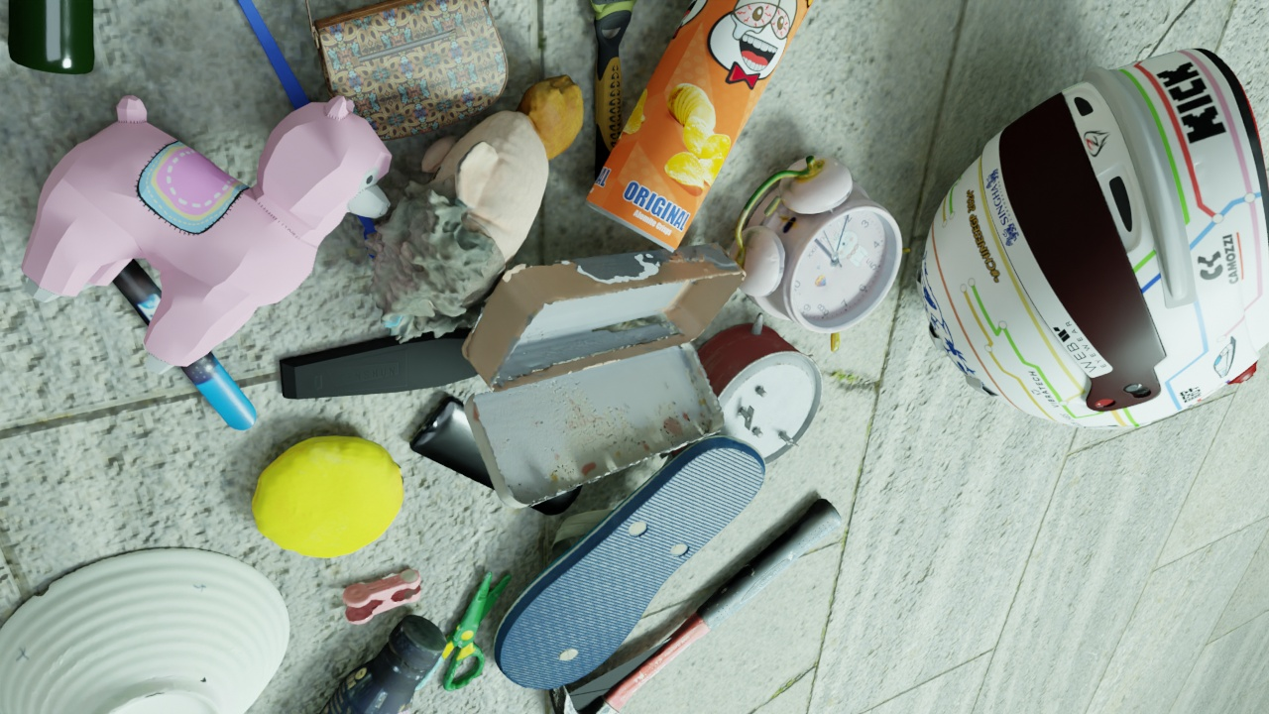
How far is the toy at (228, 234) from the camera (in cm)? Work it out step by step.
Edges: (37, 206), (389, 206)
Physical size ≈ 16.9 cm
Apparent size = 389 − 37 = 352 px
Focal length ≈ 910 px
Distance = focal length × physical size ÷ apparent size = 910 × 16.9 ÷ 352 = 43.7 cm
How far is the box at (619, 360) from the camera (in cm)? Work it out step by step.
Edges: (465, 406), (722, 408)
Physical size ≈ 16.0 cm
Apparent size = √((722 − 465)² + (408 − 406)²) = 257 px
Distance = focal length × physical size ÷ apparent size = 910 × 16.0 ÷ 257 = 56.7 cm
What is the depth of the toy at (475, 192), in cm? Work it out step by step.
Edges: (561, 75), (393, 335)
Physical size ≈ 17.1 cm
Apparent size = √((561 − 393)² + (335 − 75)²) = 310 px
Distance = focal length × physical size ÷ apparent size = 910 × 17.1 ÷ 310 = 50.2 cm
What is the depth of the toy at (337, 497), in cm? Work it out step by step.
Edges: (251, 500), (403, 500)
Physical size ≈ 9.7 cm
Apparent size = 403 − 251 = 152 px
Distance = focal length × physical size ÷ apparent size = 910 × 9.7 ÷ 152 = 58.1 cm
